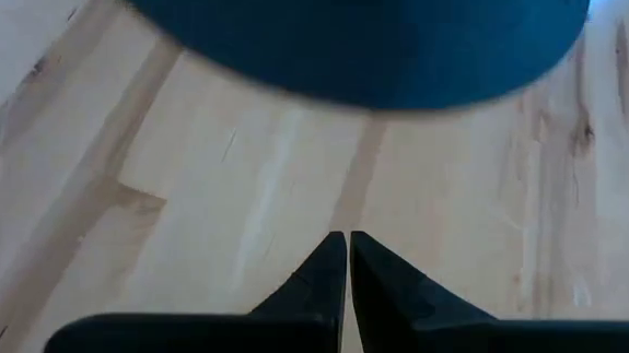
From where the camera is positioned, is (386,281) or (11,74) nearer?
(386,281)

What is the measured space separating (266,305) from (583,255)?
197mm

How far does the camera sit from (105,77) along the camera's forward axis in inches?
6.96

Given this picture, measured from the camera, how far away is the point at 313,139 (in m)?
0.183

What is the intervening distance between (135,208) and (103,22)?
0.107 metres

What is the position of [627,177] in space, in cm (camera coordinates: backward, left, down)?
(-21.2, -19.0, 0.1)

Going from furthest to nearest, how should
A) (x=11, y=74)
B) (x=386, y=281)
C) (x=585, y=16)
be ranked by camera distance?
(x=585, y=16) > (x=11, y=74) > (x=386, y=281)

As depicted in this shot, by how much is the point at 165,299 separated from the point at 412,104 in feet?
0.525

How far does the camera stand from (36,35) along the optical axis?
17.9 cm

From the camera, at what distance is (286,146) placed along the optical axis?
0.178m

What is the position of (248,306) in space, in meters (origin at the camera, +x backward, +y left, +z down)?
(-0.147, 0.028, 0.055)

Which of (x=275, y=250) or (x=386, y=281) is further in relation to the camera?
(x=275, y=250)

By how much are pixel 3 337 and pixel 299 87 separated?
16.5cm

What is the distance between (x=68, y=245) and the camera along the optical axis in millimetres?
144

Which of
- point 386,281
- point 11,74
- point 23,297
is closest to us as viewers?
point 386,281

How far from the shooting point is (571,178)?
204 mm

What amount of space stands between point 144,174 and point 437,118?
0.512ft

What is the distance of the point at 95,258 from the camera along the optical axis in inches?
5.68

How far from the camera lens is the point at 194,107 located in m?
0.178

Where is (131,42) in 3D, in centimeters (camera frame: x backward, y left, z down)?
(-18.7, 9.6, -7.0)

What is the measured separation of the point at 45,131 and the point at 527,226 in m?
0.242

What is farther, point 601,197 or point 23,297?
point 601,197

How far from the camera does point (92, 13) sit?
19.1 cm
